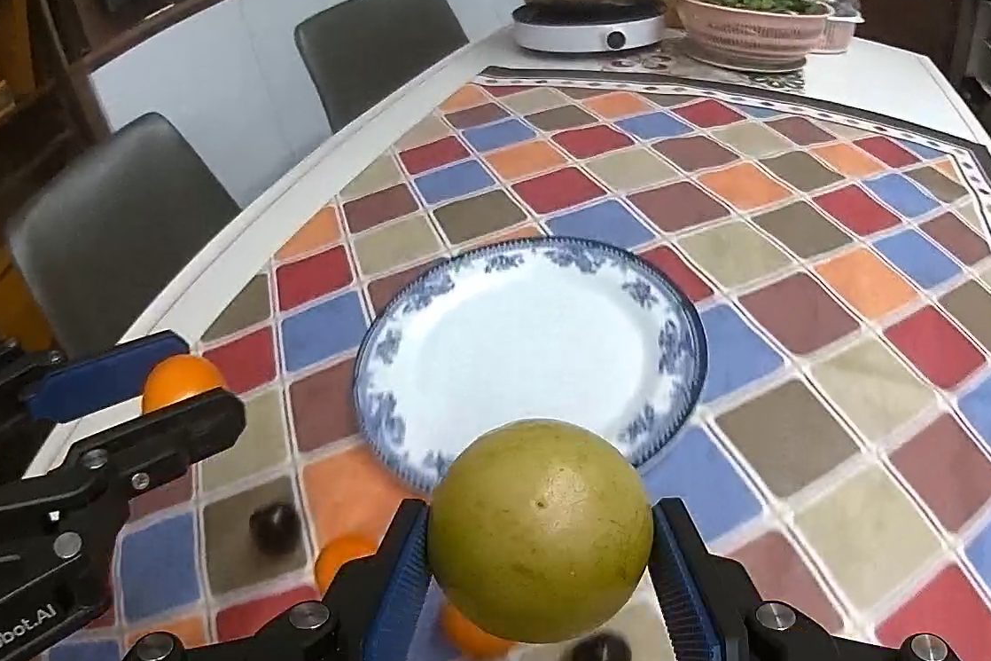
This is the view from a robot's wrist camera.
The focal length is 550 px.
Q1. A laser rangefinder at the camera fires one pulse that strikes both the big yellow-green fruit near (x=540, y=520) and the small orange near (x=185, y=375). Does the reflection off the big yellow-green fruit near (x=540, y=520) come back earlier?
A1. yes

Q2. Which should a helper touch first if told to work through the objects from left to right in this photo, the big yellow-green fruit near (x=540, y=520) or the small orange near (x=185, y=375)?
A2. the small orange

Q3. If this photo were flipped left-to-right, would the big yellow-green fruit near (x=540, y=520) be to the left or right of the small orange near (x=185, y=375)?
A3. left

